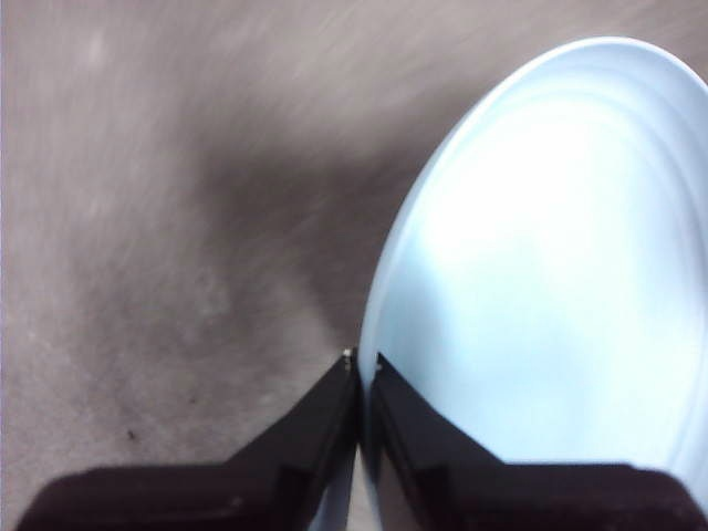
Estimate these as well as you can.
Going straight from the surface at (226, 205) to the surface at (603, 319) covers 0.18 meters.
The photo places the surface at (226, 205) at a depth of 0.25 meters.
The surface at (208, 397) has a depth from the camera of 0.23 meters.
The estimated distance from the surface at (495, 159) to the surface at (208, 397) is 0.16 meters.
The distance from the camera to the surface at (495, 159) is 0.16 meters.
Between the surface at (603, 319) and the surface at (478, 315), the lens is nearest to the surface at (478, 315).
